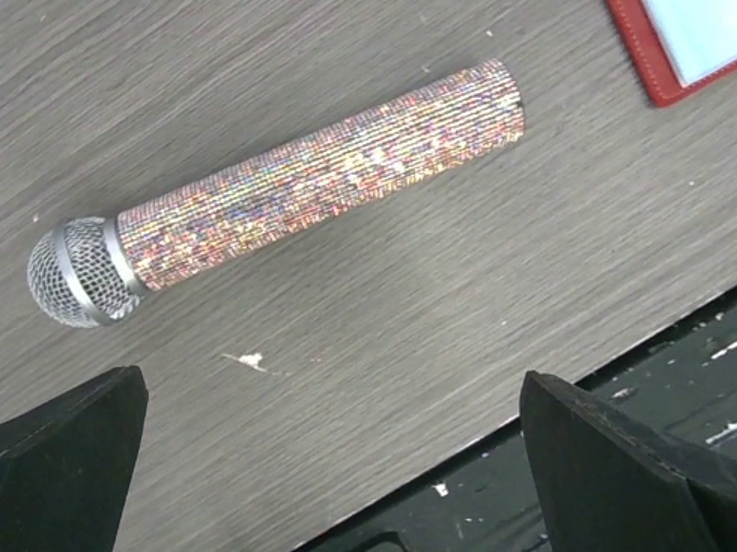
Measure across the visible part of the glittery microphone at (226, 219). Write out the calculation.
Real size ≈ 22.6 cm
Edges: (34, 294), (521, 107)
Apparent size = √((521 − 34)² + (294 − 107)²) = 522 px
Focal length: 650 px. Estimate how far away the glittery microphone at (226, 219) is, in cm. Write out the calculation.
Depth = focal length × real size ÷ apparent size = 650 × 22.6 ÷ 522 = 28.1 cm
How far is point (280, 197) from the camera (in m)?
0.281
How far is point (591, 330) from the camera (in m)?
0.332
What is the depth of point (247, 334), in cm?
33.1
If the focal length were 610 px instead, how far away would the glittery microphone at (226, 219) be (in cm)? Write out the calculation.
Depth = focal length × real size ÷ apparent size = 610 × 22.6 ÷ 522 = 26.4 cm
